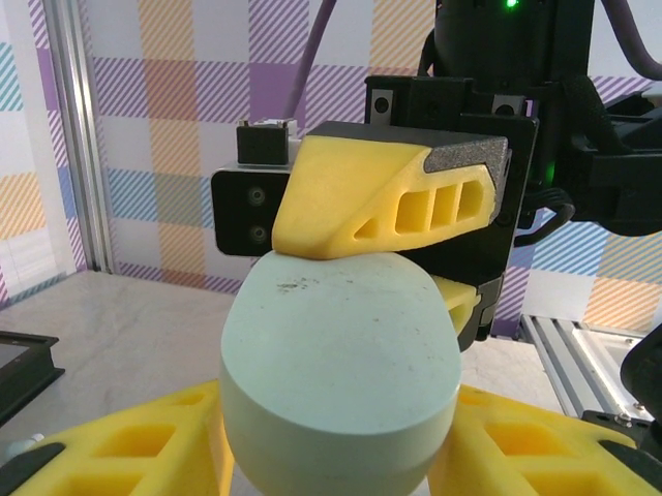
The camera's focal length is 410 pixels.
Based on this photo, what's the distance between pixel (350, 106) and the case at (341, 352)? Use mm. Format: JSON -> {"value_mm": 563}
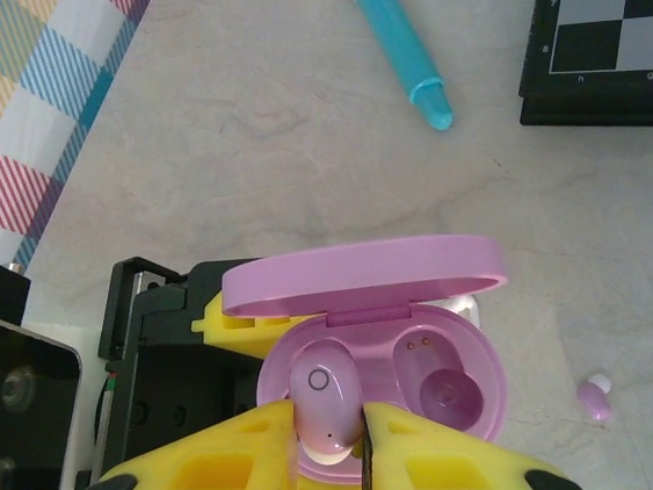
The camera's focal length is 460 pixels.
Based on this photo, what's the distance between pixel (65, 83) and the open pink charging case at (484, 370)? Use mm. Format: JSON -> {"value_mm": 692}
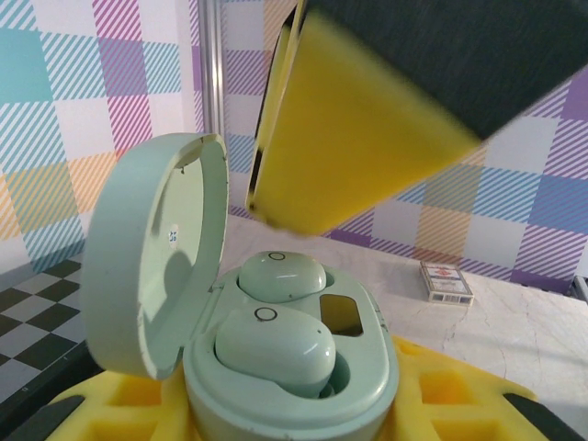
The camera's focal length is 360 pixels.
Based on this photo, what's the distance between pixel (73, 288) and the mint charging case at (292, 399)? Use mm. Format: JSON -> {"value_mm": 487}
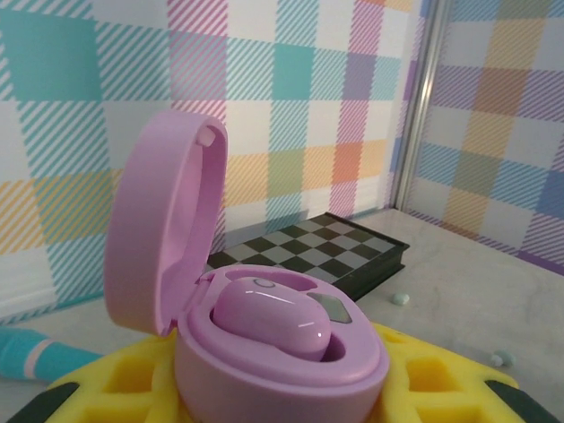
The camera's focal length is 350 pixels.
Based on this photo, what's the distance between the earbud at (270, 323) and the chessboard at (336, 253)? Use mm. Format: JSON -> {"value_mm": 505}
